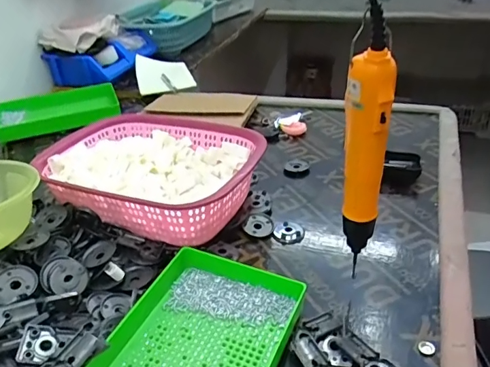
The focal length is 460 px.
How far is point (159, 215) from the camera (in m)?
0.62
